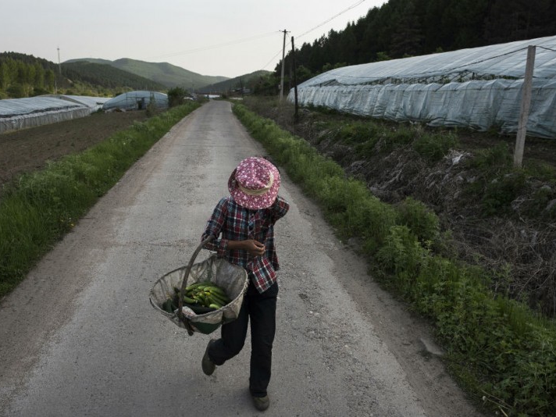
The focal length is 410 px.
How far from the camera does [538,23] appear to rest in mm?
37232

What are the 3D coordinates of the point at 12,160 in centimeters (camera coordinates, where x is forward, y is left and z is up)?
(1464, 943, 171)

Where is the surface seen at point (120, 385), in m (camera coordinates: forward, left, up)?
(3.01, 1.15, -1.29)

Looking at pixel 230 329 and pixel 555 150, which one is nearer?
pixel 230 329

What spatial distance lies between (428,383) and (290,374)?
1.06 metres

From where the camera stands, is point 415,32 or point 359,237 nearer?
point 359,237

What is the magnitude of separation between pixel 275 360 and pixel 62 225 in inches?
172

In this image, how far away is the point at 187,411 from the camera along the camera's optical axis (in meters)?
2.80

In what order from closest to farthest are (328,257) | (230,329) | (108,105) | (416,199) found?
(230,329)
(328,257)
(416,199)
(108,105)

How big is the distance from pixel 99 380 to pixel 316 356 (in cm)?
169

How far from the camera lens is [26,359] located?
10.7ft

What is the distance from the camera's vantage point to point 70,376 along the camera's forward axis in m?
3.08

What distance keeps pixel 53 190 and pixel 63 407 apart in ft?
15.6

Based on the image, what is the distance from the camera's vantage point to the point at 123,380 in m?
3.06

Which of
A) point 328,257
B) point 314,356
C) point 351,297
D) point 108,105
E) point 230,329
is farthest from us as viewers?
point 108,105

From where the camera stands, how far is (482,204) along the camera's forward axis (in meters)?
6.95

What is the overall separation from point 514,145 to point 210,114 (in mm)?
28911

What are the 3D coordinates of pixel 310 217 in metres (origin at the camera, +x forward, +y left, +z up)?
(7.24, -0.57, -0.16)

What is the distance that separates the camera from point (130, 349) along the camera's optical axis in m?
3.44

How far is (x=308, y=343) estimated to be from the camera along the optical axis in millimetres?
3609

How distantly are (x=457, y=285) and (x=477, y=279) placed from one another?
51 centimetres

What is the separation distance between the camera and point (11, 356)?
331cm
